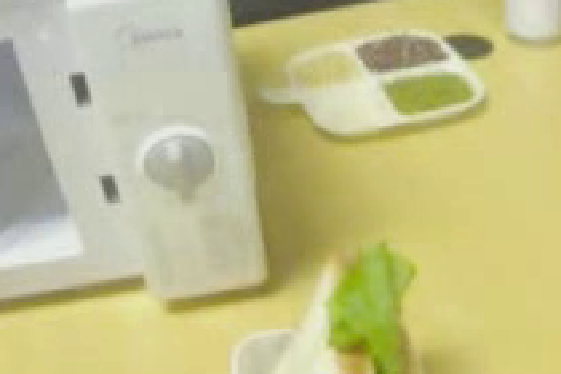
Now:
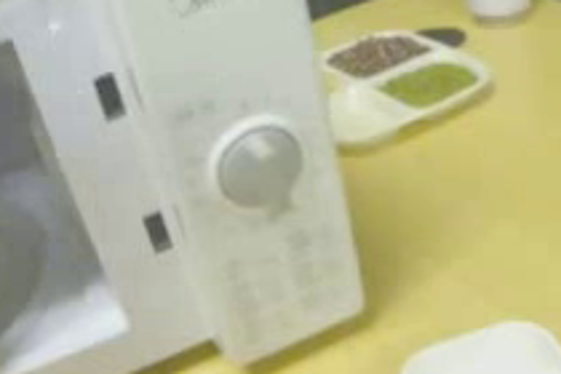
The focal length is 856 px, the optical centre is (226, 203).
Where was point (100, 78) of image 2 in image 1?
[74, 75]
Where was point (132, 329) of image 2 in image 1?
[85, 254]
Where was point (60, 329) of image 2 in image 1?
[36, 241]
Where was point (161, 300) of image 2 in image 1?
[107, 239]
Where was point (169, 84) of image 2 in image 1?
[115, 93]
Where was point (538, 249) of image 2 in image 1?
[428, 262]
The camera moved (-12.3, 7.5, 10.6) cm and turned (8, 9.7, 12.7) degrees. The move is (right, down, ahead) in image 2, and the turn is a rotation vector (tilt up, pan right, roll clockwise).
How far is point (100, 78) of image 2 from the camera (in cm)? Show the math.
Match in image 1: (74, 75)
Lens distortion: too large to triangulate
Depth: about 36.1 cm
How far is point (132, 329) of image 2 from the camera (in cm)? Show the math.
Match in image 1: (85, 254)
Lens distortion: too large to triangulate
Depth: about 43.3 cm
